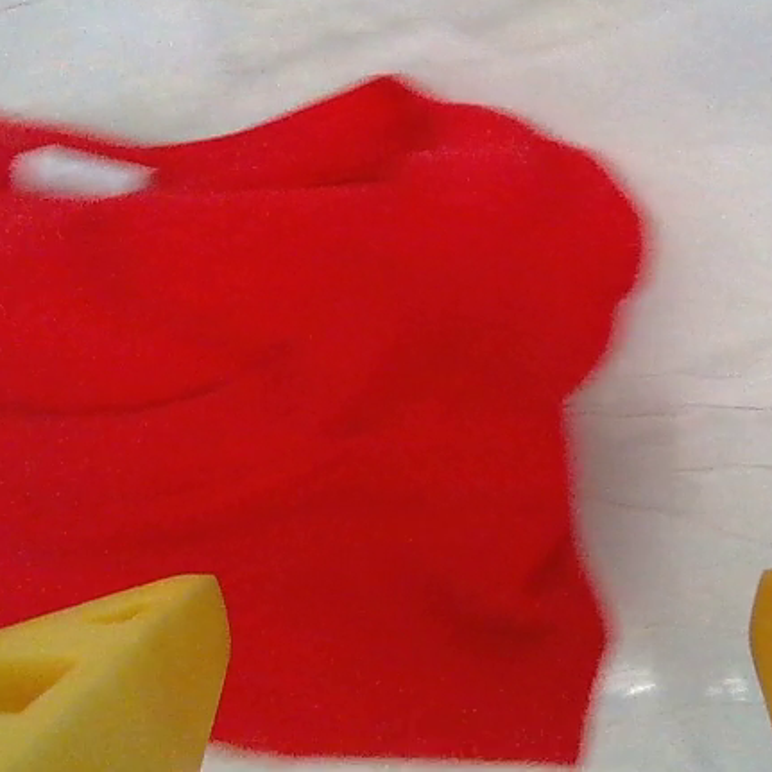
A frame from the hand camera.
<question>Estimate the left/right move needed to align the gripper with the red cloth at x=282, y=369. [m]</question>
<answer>0.046 meters left</answer>
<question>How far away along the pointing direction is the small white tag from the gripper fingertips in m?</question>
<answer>about 0.124 meters</answer>
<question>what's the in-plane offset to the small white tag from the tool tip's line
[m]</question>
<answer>0.116 meters left / 0.031 meters up</answer>
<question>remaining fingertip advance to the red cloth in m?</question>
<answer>about 0.075 meters</answer>
